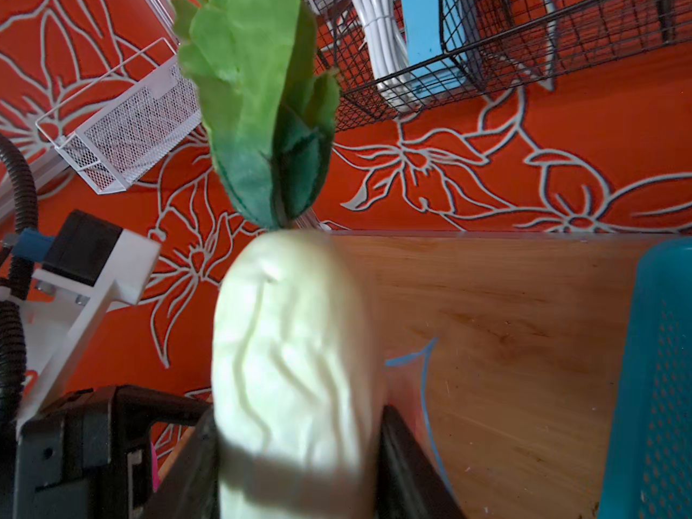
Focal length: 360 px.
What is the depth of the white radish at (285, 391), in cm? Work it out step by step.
Physical size ~ 4.0 cm
Endpoints: (212, 391), (385, 391)
Size in the image = 385 - 212 = 173 px
Depth = focal length * physical size / size in the image = 360 * 4.0 / 173 = 8.3 cm
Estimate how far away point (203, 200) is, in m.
0.701
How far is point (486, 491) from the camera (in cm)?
33.4
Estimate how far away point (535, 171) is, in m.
0.474
